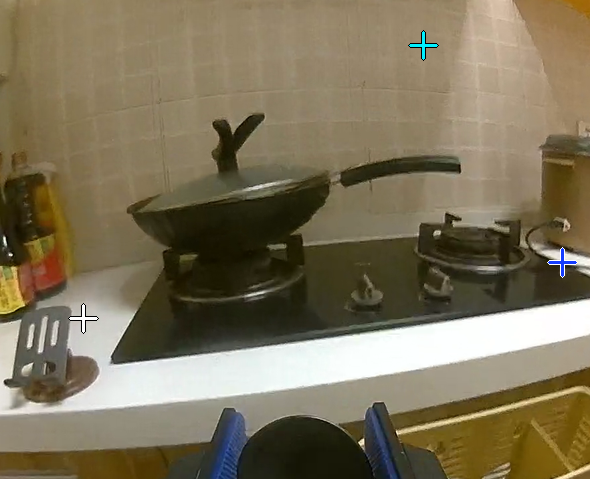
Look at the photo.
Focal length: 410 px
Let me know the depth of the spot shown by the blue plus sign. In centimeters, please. ~64.9 cm
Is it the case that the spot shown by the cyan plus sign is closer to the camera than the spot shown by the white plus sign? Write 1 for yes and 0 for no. 0
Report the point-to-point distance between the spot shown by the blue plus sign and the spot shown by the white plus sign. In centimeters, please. ~83.5 cm
